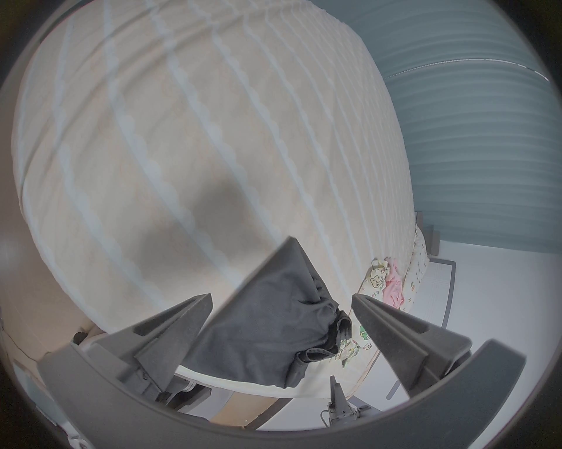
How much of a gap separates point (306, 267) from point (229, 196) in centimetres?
13.9

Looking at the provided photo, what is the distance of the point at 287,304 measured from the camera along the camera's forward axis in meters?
0.196

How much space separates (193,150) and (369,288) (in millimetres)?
490

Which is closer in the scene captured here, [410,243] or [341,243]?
[341,243]

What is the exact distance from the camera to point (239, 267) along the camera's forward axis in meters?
0.172

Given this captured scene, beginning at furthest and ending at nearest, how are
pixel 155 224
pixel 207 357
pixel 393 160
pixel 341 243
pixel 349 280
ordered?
pixel 393 160, pixel 349 280, pixel 341 243, pixel 207 357, pixel 155 224

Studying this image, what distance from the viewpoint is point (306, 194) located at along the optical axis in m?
0.227

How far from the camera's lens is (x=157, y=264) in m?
0.119

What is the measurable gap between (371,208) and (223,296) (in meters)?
0.416

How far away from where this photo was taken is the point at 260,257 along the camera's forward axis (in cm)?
18.9

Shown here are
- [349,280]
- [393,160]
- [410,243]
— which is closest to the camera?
[349,280]

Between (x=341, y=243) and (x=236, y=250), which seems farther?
(x=341, y=243)

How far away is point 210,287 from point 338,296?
0.949 ft

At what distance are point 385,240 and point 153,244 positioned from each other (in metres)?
0.643

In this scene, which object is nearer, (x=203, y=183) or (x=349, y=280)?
(x=203, y=183)

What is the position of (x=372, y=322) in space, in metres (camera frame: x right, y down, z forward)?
(0.049, 0.052, 0.064)

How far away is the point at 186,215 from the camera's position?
0.134 meters

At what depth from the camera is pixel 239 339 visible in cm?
16.1

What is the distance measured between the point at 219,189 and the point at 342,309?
0.385 m

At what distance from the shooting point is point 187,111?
12.0 cm

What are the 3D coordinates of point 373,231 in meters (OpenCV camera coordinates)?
(0.274, 0.020, 0.405)

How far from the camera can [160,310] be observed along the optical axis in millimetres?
118

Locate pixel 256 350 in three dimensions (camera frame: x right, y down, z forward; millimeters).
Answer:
(-34, 179, 177)
